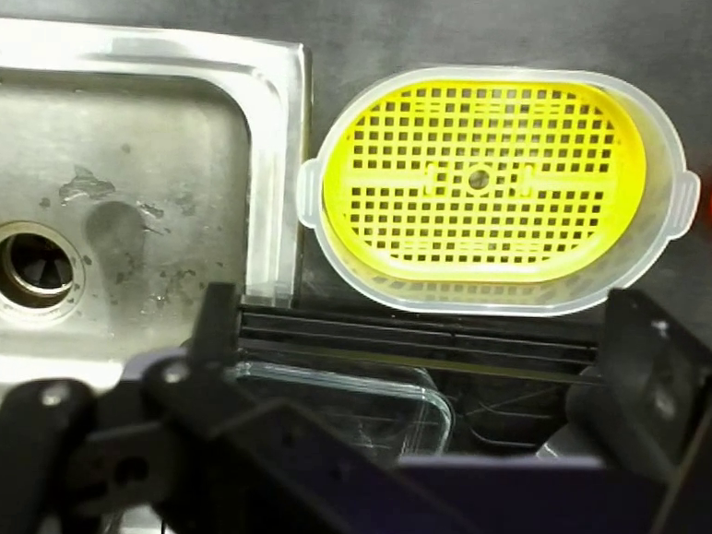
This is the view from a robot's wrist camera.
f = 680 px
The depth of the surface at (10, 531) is 8 centimeters.
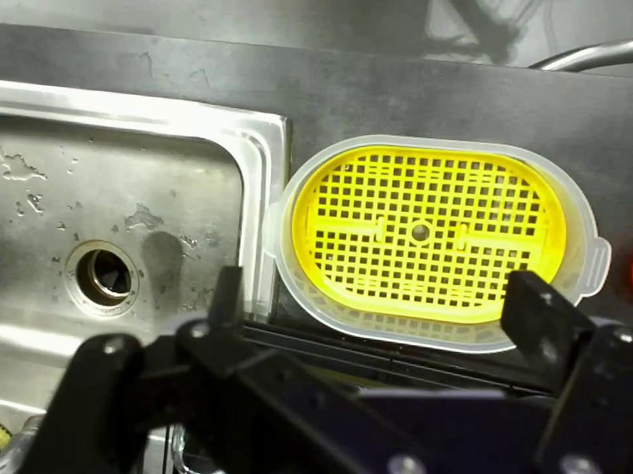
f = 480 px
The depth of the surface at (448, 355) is 48 centimeters.
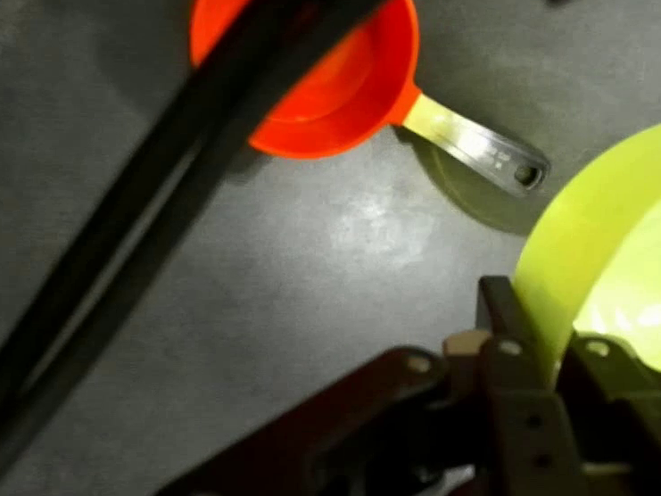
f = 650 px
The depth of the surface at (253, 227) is 28 centimeters.
